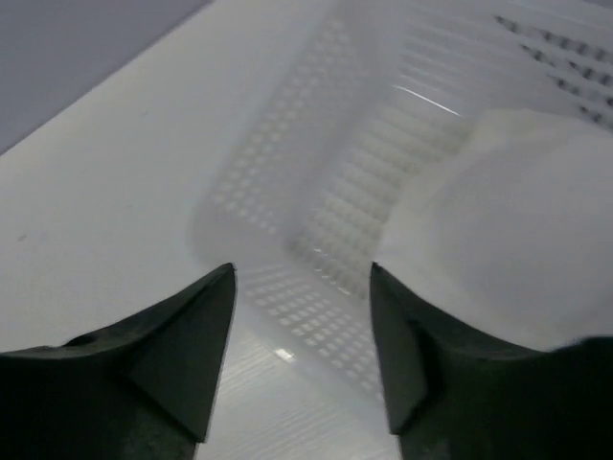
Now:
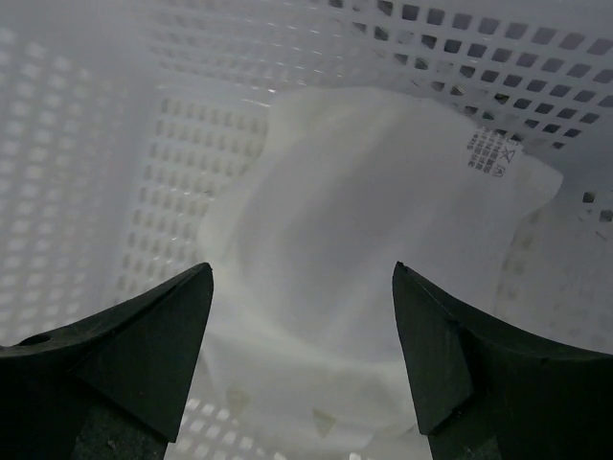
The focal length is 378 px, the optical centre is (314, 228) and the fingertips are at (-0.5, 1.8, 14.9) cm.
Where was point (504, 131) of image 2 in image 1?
out of view
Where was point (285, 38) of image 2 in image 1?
[508, 65]
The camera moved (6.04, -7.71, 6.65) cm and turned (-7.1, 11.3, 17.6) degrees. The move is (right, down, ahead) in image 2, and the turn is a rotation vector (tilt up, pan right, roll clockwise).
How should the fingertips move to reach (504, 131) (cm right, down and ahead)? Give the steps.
Same point in image 1: out of view, so can't triangulate
Estimated depth ≈ 22.0 cm
Right of the camera ≈ 11.2 cm
Down from the camera ≈ -5.7 cm
Offset = (right, down, depth) - fingertips = (11.2, -5.7, 22.0) - (-0.5, 1.8, 14.9) = (11.7, -7.5, 7.1) cm
Between the fingers? no
